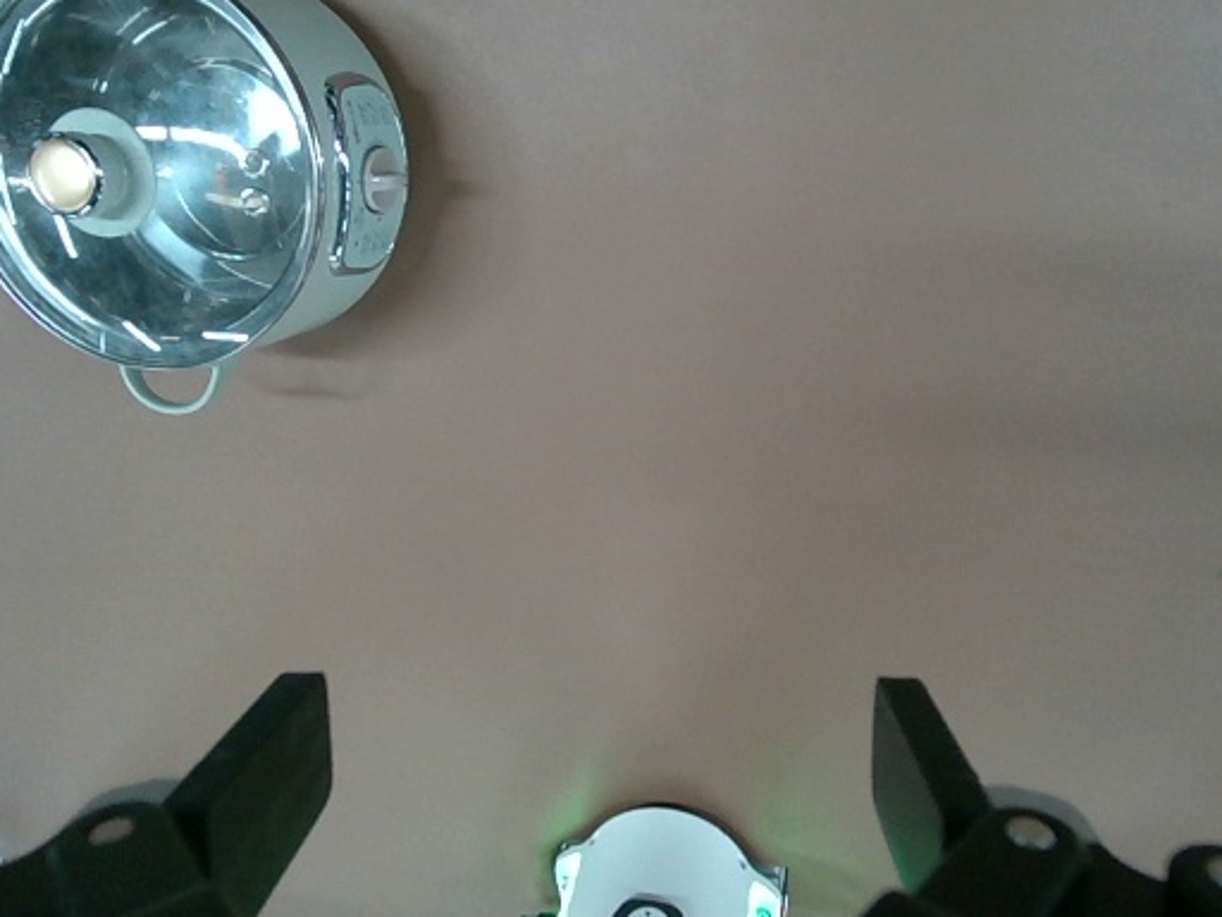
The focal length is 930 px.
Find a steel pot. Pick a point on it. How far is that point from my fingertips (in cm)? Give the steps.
Where the fingertips would meet: pixel (601, 728), depth ≈ 16.4 cm
Steel pot: pixel (177, 151), depth ≈ 60.5 cm
Ahead = object depth - fingertip depth = 60.5 - 16.4 = 44.1 cm
Right of the fingertips ≈ -30.6 cm
Down from the fingertips ≈ -21.1 cm
Total distance = sqrt(ahead^2 + right^2 + down^2) = sqrt(44.1^2 + (-30.6)^2 + (-21.1)^2) = 57.7 cm
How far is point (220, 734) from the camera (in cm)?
81.2
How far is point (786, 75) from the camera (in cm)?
59.6
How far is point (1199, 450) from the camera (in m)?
0.617
